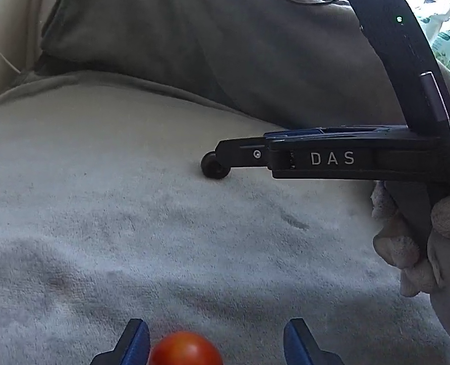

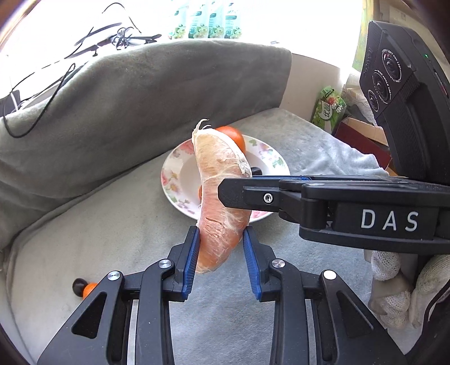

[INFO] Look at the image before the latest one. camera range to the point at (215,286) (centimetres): 16.3
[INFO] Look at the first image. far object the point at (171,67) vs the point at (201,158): point at (171,67)
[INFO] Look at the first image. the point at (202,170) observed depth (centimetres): 25.9
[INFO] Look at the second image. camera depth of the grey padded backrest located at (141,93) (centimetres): 19.5
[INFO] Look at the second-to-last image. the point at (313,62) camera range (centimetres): 34.5
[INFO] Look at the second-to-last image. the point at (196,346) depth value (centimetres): 11.0
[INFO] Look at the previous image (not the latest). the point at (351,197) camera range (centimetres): 31.0
